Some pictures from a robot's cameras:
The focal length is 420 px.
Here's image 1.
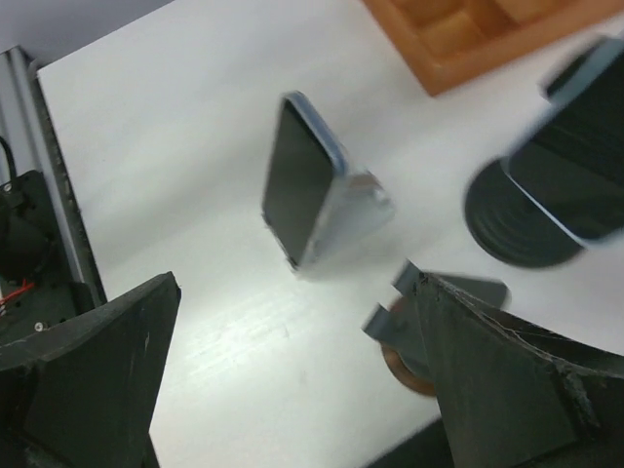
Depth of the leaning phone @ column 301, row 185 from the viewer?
The photo places the leaning phone @ column 301, row 185 at a depth of 302 millimeters.
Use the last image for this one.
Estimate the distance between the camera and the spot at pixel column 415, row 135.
The camera sees the spot at pixel column 415, row 135 at a depth of 429 millimeters.
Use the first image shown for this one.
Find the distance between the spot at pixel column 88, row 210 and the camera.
The distance between the lens and the spot at pixel column 88, row 210 is 448 millimeters.
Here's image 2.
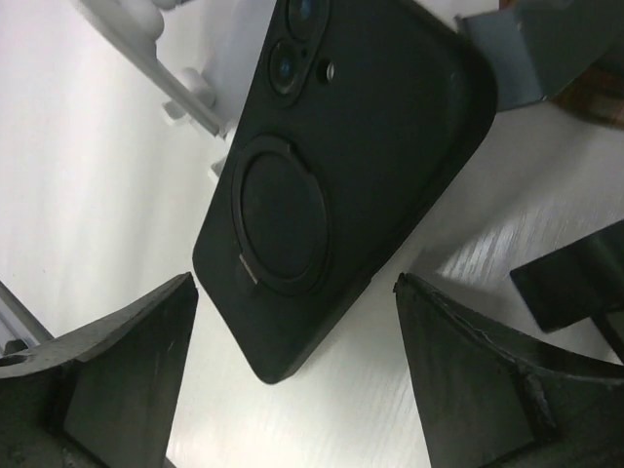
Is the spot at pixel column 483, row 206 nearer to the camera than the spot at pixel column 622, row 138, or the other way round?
Of the spot at pixel column 483, row 206 and the spot at pixel column 622, row 138, the one nearer the lens is the spot at pixel column 622, row 138.
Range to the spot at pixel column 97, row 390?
From the viewpoint of this photo, the spot at pixel column 97, row 390 is 76 millimeters away.
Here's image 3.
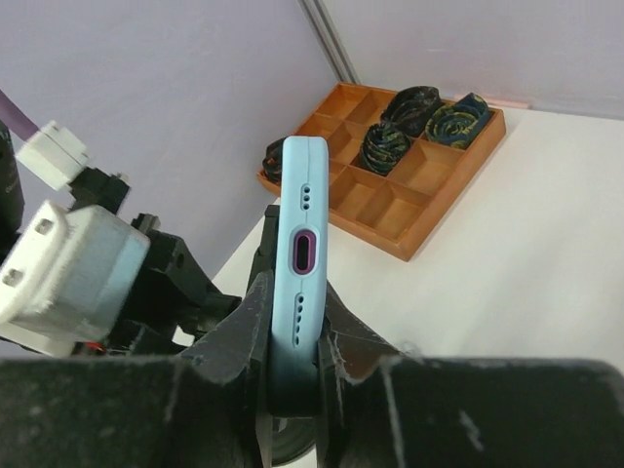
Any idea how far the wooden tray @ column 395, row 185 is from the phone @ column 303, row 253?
The wooden tray @ column 395, row 185 and the phone @ column 303, row 253 are 559 millimeters apart.
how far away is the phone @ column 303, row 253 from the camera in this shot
The estimated depth of the phone @ column 303, row 253 from the camera is 102 millimeters.
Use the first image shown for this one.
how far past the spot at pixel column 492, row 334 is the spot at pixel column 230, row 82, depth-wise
The additional distance from the camera to the spot at pixel column 230, row 82, beyond the spot at pixel column 492, row 334, is 391 millimeters.
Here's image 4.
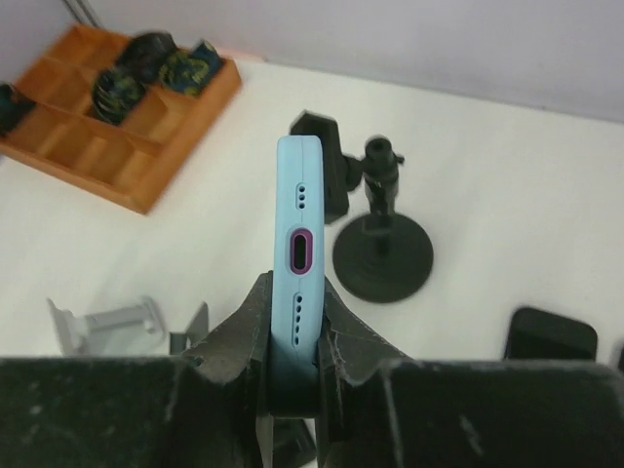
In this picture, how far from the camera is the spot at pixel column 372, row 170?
The distance between the camera and the spot at pixel column 372, row 170 comes out to 306 millimeters.
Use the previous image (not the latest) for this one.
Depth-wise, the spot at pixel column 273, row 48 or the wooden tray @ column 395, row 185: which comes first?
For the spot at pixel column 273, row 48 versus the wooden tray @ column 395, row 185, closer to the camera is the wooden tray @ column 395, row 185.
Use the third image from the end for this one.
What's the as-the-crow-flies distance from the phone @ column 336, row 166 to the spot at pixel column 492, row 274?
Straight-line distance, the phone @ column 336, row 166 to the spot at pixel column 492, row 274: 64 millimeters.
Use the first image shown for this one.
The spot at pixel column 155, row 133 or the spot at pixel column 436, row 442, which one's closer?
Comparing the spot at pixel column 436, row 442 with the spot at pixel column 155, row 133, the nearer to the camera is the spot at pixel column 436, row 442.
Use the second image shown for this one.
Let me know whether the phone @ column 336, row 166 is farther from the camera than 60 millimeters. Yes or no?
yes
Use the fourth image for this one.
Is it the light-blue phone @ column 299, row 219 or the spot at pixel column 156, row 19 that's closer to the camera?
Looking at the light-blue phone @ column 299, row 219 and the spot at pixel column 156, row 19, what sits nearer the lens is the light-blue phone @ column 299, row 219.
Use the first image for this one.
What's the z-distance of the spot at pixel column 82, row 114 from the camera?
The spot at pixel column 82, row 114 has a depth from the camera of 496 millimeters.
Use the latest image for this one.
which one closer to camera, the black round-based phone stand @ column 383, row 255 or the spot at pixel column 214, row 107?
The black round-based phone stand @ column 383, row 255 and the spot at pixel column 214, row 107 differ in depth, and the closer of them is the black round-based phone stand @ column 383, row 255.
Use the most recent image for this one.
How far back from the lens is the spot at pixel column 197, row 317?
The spot at pixel column 197, row 317 appears at a camera distance of 385 millimeters.
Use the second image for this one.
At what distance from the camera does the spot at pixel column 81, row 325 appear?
The depth of the spot at pixel column 81, row 325 is 293 millimeters.
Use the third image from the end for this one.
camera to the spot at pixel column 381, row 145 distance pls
Seen from the camera, the spot at pixel column 381, row 145 lies at a depth of 107 millimeters.
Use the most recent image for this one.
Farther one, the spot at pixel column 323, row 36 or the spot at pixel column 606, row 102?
As for the spot at pixel column 323, row 36 and the spot at pixel column 606, row 102, the farther away is the spot at pixel column 323, row 36.
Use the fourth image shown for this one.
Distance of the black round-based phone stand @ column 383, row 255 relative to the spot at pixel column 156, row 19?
The distance separating the spot at pixel column 156, row 19 and the black round-based phone stand @ column 383, row 255 is roughly 582 millimeters.
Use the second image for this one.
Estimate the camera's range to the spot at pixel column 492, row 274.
The spot at pixel column 492, row 274 sits 138 millimeters from the camera.
